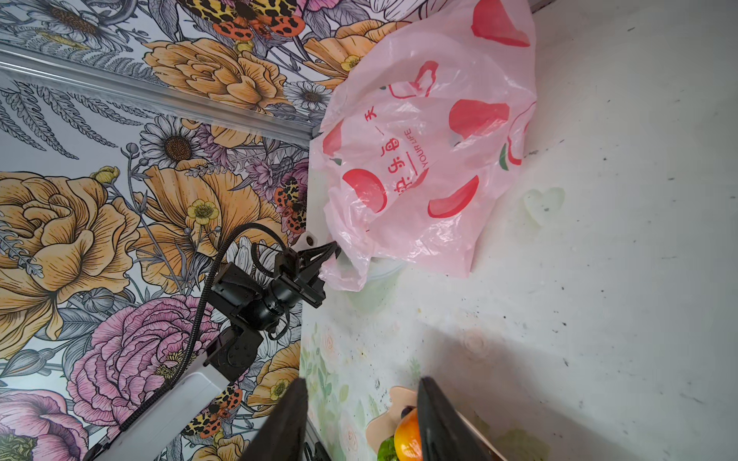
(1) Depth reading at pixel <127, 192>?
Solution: 22.3in
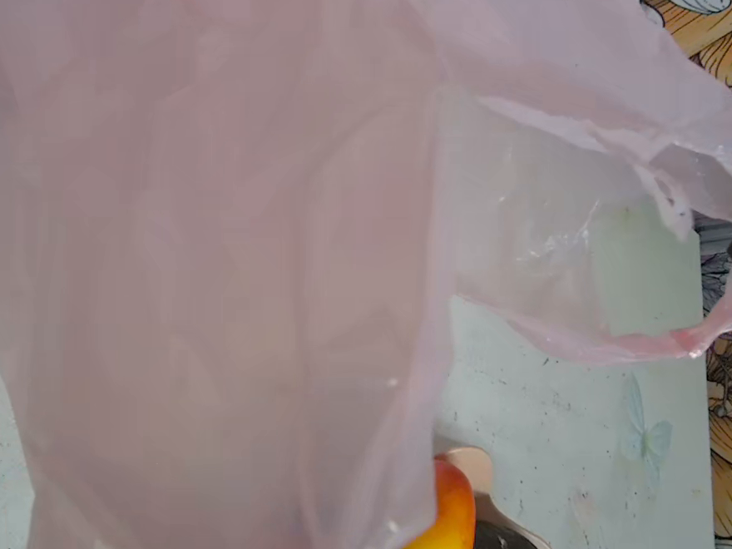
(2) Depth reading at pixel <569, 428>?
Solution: 21.5in
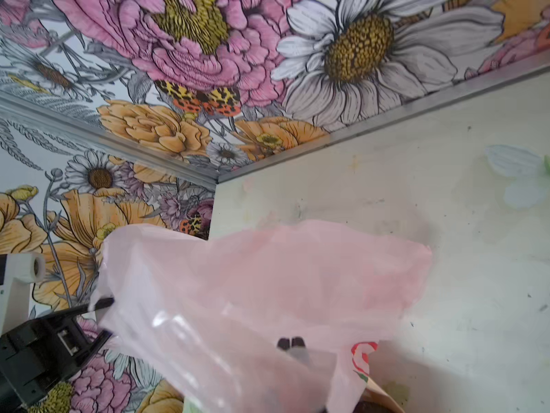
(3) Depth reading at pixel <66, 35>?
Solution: 15.1in
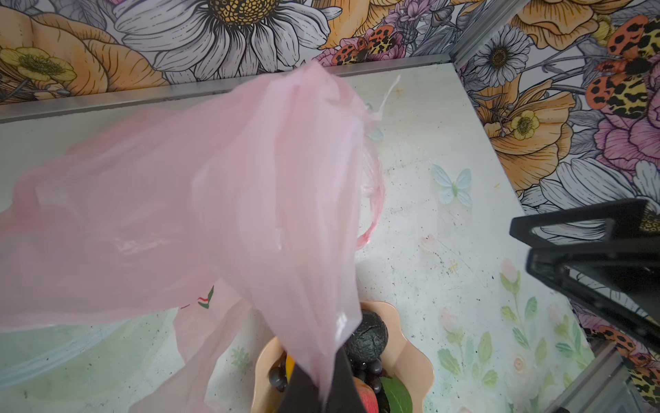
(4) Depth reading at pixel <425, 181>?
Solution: 19.1in
